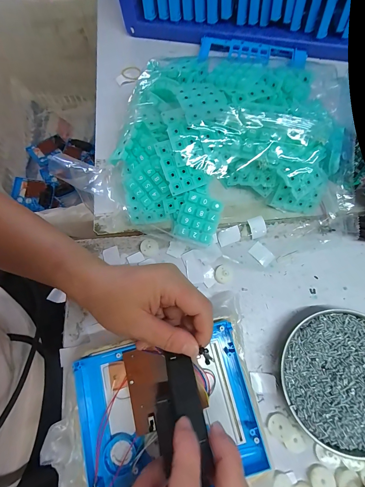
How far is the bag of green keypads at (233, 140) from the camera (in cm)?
29.6
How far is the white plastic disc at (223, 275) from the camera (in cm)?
30.0
